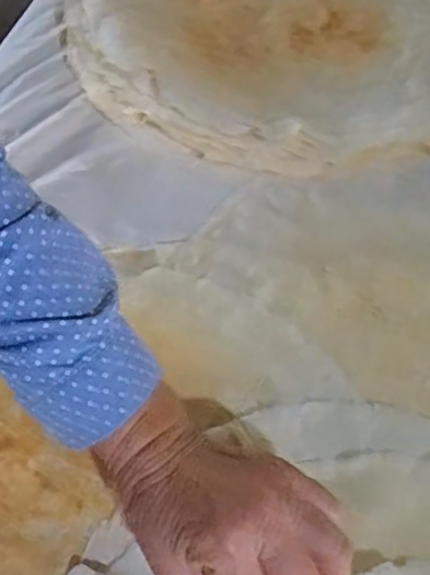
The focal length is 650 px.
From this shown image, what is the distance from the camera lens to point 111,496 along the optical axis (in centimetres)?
39.5

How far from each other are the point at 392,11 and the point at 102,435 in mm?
554

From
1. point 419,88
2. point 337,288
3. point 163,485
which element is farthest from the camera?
point 419,88

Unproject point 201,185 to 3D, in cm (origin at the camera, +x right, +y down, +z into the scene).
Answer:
(-1.4, -8.7, 56.7)

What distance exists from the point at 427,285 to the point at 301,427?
0.172 metres

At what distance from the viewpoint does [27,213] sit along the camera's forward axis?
1.072 feet

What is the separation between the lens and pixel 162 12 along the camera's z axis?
0.633 meters

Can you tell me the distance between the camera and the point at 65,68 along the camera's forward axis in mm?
623

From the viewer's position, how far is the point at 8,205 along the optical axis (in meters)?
0.325

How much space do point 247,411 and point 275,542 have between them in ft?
0.399

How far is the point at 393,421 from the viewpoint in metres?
0.450

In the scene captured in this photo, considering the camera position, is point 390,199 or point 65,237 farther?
point 390,199

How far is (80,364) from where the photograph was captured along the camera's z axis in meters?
0.334

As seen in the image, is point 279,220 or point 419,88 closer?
point 279,220

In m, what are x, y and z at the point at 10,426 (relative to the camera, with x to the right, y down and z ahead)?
(-0.133, 0.091, 0.404)

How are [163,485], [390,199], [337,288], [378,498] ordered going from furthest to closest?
[390,199], [337,288], [378,498], [163,485]

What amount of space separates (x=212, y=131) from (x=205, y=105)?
2.3 cm

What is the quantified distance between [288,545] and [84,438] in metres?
0.115

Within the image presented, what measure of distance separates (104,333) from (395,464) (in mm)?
202

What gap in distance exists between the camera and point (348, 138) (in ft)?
1.980

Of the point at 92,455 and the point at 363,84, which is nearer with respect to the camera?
the point at 92,455

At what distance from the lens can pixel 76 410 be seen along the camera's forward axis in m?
0.339

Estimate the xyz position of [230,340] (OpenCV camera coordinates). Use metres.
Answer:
(0.008, 0.037, 0.470)
